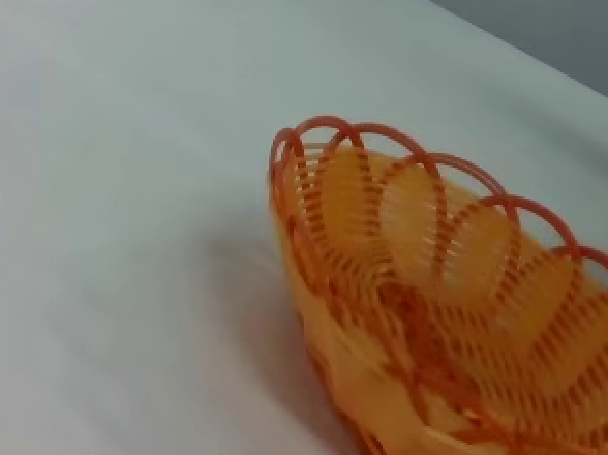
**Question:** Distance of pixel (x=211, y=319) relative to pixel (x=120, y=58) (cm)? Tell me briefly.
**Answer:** Roughly 19 cm.

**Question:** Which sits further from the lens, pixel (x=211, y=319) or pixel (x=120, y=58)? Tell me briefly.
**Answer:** I think pixel (x=120, y=58).

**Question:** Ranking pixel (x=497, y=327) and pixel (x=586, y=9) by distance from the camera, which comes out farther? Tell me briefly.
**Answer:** That's pixel (x=586, y=9).

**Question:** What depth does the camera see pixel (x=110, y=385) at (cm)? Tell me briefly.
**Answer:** Looks like 34 cm.

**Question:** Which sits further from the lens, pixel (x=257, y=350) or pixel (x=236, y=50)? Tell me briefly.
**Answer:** Looks like pixel (x=236, y=50).

